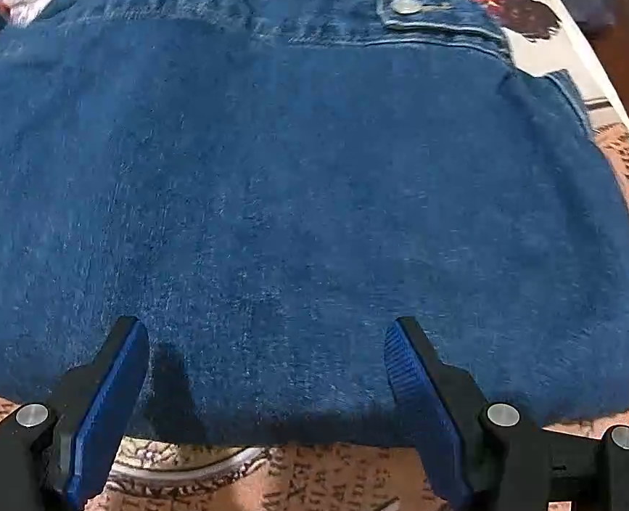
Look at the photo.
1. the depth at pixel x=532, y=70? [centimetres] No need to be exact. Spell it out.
Twenty-eight centimetres.
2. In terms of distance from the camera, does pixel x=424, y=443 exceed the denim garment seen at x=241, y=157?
No.
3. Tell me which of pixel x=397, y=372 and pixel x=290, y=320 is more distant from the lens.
Pixel x=290, y=320.
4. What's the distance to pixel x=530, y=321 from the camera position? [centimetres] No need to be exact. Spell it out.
Fifteen centimetres.
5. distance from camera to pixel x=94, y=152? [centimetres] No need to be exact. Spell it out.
Sixteen centimetres.
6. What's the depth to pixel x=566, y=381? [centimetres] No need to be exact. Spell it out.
Fourteen centimetres.
